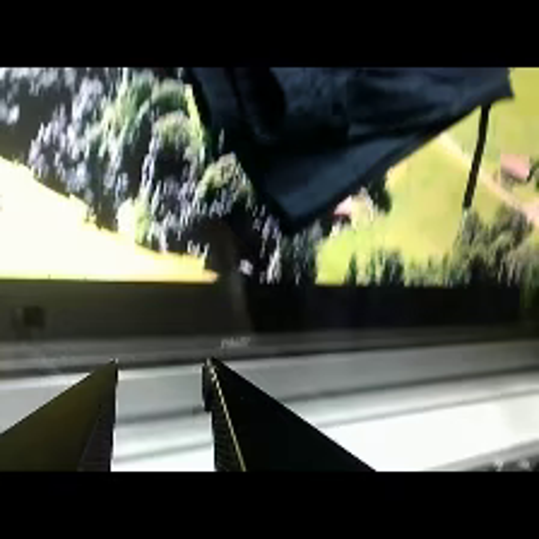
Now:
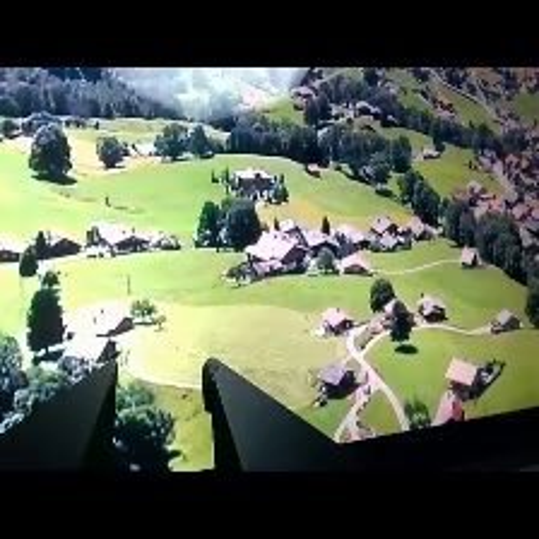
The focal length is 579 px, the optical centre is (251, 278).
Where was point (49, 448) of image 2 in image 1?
on the gripper
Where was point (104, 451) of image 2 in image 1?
on the gripper
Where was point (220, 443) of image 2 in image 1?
on the gripper
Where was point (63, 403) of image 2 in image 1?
on the gripper
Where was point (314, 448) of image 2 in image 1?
on the gripper
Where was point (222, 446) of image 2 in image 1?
on the gripper
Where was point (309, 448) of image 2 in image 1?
on the gripper
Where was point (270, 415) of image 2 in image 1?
on the gripper
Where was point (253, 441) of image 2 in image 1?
on the gripper
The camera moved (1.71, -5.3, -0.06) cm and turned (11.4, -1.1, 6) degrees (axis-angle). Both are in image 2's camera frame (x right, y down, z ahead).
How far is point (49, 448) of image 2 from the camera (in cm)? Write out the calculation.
In image 1: it moves with the camera, so can't triangulate
Depth by eye ≈ 10.4 cm
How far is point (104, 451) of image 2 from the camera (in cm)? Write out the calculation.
In image 1: it moves with the camera, so can't triangulate
Depth by eye ≈ 14.1 cm
